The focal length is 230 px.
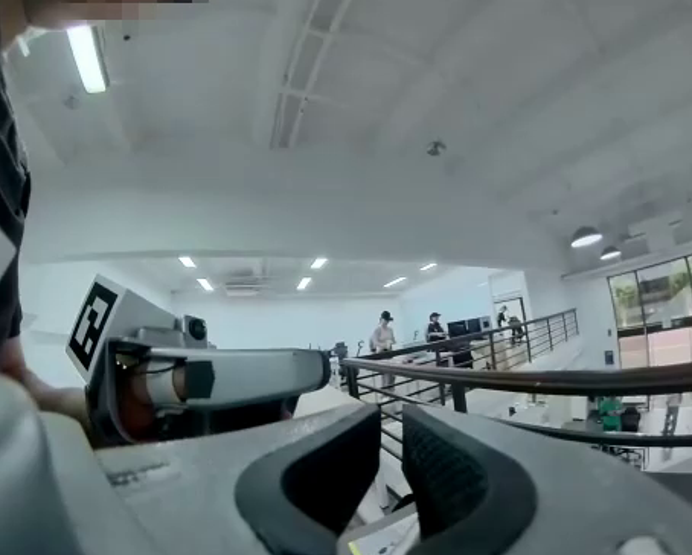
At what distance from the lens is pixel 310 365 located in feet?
0.388

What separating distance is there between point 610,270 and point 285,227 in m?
7.283

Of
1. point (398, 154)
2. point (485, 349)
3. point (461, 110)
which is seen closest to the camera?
point (461, 110)

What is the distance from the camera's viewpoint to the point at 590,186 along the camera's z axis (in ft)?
8.548

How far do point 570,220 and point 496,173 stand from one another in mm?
2857

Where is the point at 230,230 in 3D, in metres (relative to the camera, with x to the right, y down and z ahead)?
(-1.135, -0.453, 2.215)

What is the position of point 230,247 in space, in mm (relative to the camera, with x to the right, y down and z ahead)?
(-1114, -286, 2188)

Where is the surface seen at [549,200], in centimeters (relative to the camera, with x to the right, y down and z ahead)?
(384.2, -158.2, 325.6)

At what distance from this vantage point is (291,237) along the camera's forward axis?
7.882 ft

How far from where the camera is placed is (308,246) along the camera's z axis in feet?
8.045

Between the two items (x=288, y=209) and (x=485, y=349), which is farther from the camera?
(x=485, y=349)

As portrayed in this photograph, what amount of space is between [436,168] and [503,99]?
4.430 feet

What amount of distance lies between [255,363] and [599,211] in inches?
255.74

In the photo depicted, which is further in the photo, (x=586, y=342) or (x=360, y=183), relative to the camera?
(x=586, y=342)

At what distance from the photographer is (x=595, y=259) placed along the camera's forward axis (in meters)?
3.763

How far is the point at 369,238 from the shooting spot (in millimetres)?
2705

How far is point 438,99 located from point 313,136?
147.5cm

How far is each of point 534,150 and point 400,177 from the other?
6.776ft

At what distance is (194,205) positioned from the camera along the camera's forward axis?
6.989 ft

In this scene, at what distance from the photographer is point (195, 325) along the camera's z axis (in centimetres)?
17.3

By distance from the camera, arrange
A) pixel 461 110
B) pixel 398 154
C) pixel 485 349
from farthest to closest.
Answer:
pixel 485 349, pixel 398 154, pixel 461 110

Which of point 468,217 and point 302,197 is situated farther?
point 468,217

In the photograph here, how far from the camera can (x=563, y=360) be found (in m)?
3.492
